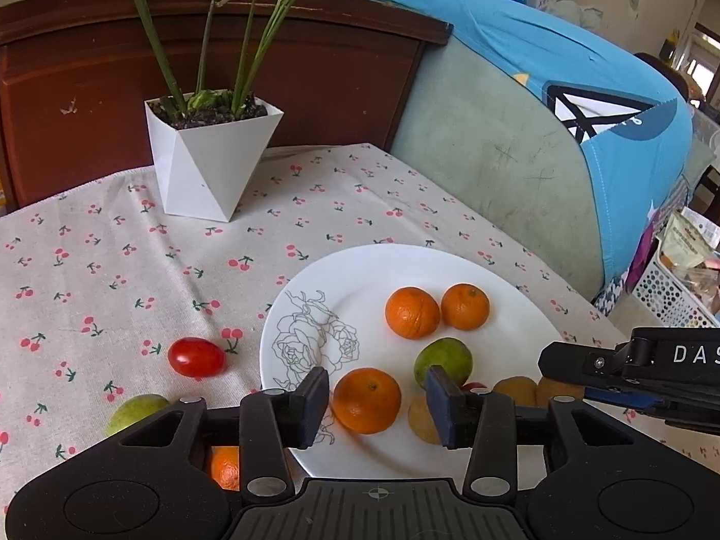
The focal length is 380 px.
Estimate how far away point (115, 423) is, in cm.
12.6
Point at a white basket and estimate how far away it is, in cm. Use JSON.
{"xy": [660, 291], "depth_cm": 97.2}
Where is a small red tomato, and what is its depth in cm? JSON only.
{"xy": [195, 358], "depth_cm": 17.1}
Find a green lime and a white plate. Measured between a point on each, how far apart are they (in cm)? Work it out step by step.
Green lime: pixel (448, 351), depth ≈ 19.7 cm
White plate: pixel (326, 319), depth ≈ 22.2 cm
Gap across the image ≈ 6.9 cm
Depth gap = 22.2 - 19.7 = 2.5 cm
Total distance = √(gap across the image² + depth gap²) = √(6.9² + 2.5²) = 7.3 cm
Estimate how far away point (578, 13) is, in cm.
81.0
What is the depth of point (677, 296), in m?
0.928
